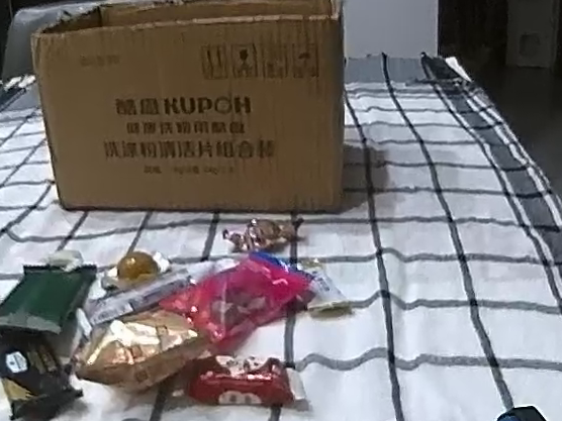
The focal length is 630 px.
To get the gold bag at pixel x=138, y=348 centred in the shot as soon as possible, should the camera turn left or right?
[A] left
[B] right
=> A
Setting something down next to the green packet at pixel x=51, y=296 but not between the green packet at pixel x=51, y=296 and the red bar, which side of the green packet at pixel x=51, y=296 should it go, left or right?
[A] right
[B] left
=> B
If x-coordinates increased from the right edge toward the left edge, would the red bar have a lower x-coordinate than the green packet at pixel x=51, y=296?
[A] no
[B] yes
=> B
